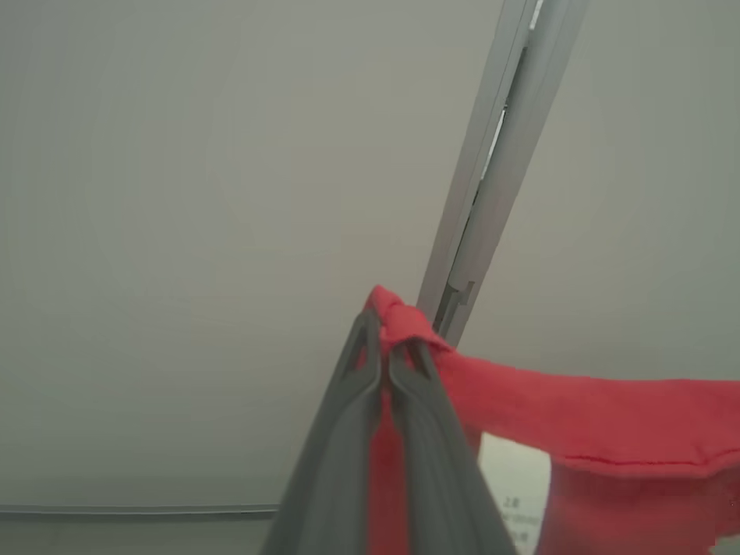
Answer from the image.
The segment joining the spot at column 254, row 343 and the pale wall at column 126, row 192 has a length of 20 cm.
Relative to the camera, the pale wall at column 126, row 192 sits at a depth of 36 cm.
From the spot at column 2, row 144 to the spot at column 139, row 66 it is 14 cm.
Of the two, the spot at column 288, row 91 and the spot at column 294, row 381, the one nearest the camera is the spot at column 288, row 91.
The actual distance between the spot at column 272, row 142 and the spot at column 294, row 381 is close to 29 cm.
The spot at column 596, row 71 lies at roughly 37 cm from the camera.
Along the camera's viewing axis, the spot at column 272, row 142 is 36 cm out.
The camera sees the spot at column 254, row 343 at a depth of 45 cm.
